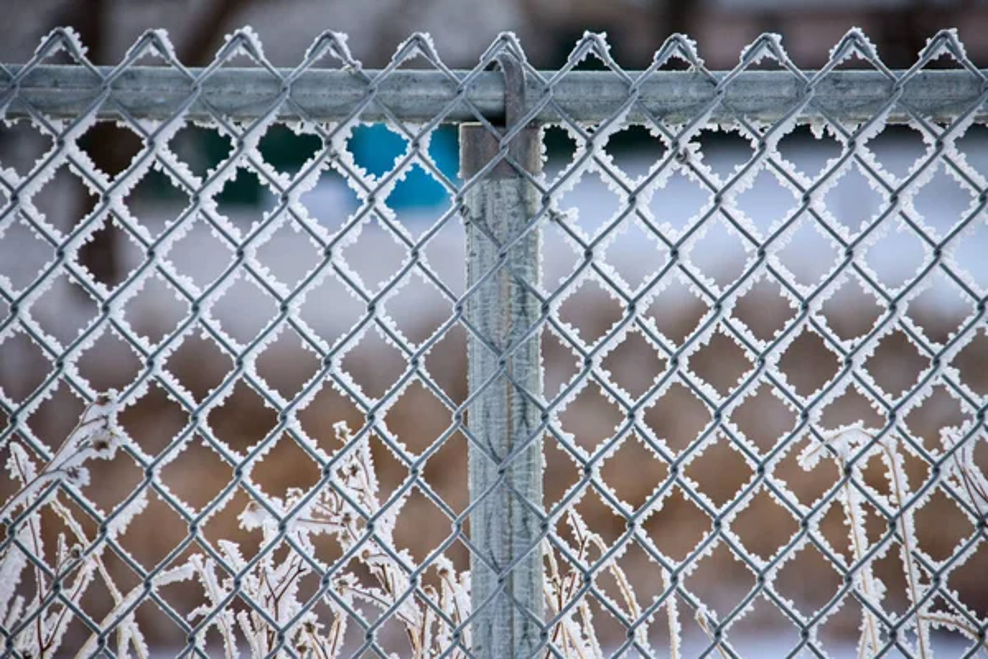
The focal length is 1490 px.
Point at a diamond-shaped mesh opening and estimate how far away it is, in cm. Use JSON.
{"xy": [720, 580], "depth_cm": 122.7}
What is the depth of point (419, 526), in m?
1.282
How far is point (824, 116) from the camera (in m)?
0.646
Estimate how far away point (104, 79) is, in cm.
62.3
